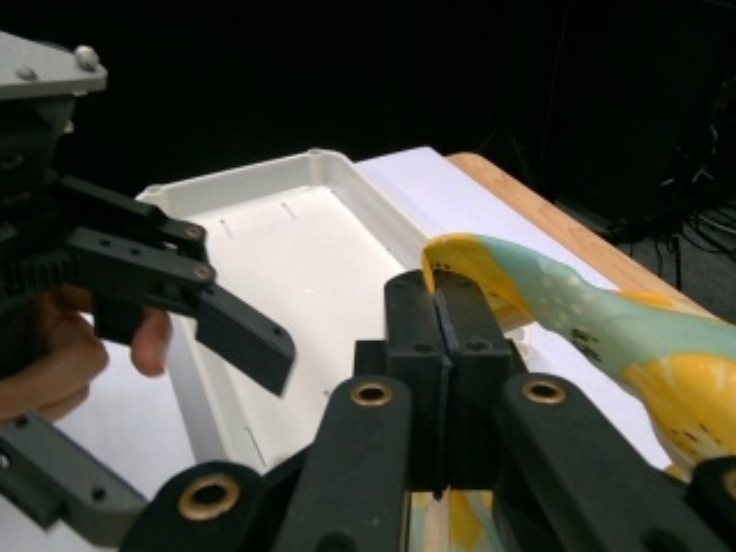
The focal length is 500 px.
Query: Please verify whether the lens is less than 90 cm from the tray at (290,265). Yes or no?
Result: Yes.
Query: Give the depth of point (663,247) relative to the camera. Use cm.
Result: 159.0
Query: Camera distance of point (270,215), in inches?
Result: 19.6
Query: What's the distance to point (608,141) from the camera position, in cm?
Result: 151.4
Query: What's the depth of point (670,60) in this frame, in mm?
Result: 1303
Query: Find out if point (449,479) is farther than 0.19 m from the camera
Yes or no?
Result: No.
